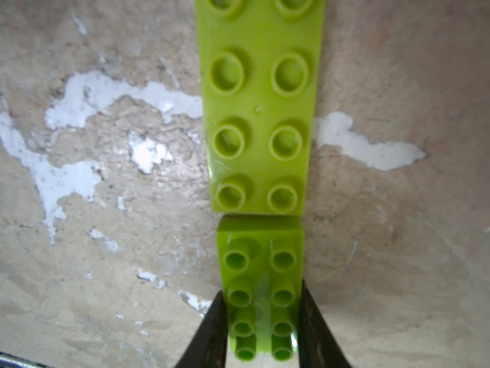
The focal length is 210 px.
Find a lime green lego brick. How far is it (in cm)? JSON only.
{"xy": [259, 39], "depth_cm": 5.2}
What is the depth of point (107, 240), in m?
0.090
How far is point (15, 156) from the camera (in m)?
0.078
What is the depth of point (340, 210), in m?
0.079
